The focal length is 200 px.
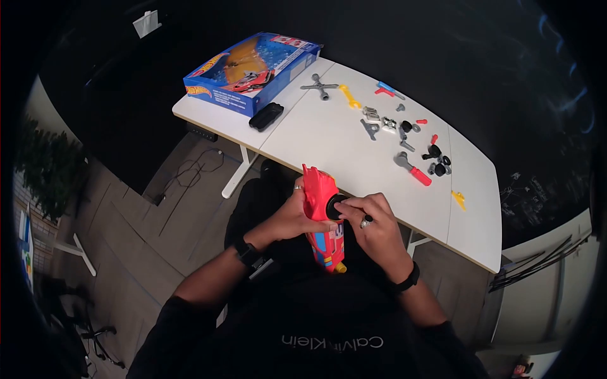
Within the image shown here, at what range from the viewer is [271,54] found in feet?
2.200

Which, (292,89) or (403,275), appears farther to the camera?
(292,89)

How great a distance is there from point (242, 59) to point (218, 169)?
80.3 cm

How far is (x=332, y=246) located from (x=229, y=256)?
0.639ft

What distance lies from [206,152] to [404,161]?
130.9 centimetres

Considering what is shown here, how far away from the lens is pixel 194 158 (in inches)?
48.30

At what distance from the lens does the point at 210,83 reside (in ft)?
1.530

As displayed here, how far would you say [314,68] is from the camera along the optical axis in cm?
67.7

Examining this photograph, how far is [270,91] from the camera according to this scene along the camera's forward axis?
0.525 metres

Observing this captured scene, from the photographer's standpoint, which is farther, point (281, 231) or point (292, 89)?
point (292, 89)

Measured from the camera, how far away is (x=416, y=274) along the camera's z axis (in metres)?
0.292

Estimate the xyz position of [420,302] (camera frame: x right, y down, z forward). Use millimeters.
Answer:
(213, 209, 282)

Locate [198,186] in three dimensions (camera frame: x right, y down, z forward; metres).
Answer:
(-0.744, -0.045, 1.158)

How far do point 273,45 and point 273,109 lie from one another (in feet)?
1.682

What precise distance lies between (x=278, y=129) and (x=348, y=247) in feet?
1.189

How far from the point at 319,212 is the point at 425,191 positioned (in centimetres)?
36.6

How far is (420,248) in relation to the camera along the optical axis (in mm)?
1166

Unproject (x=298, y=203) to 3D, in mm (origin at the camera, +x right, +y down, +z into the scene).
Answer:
(-19, 21, 370)

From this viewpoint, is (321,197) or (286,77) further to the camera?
(286,77)

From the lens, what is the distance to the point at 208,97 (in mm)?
519

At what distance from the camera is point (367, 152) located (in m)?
0.536
